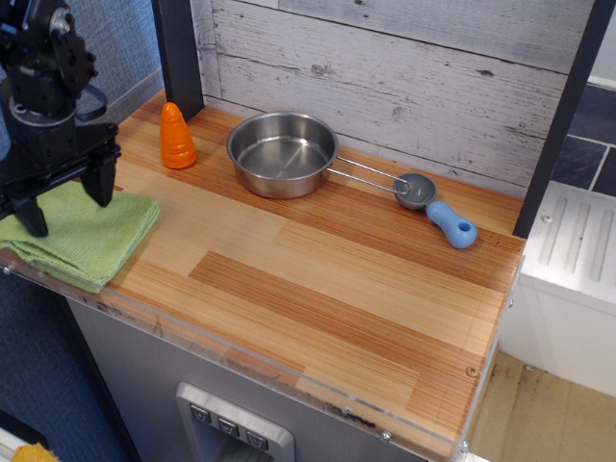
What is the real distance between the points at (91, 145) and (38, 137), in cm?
4.8
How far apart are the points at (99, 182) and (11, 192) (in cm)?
7.0
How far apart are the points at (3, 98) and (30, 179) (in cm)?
6.0
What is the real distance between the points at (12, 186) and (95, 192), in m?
0.076
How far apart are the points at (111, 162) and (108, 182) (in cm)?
2.0
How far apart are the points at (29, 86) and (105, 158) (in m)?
0.091
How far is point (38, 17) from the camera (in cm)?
31.1
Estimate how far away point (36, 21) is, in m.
0.310
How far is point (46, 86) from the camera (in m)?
0.357
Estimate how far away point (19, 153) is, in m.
0.410
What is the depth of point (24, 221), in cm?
41.7
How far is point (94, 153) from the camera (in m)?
0.445
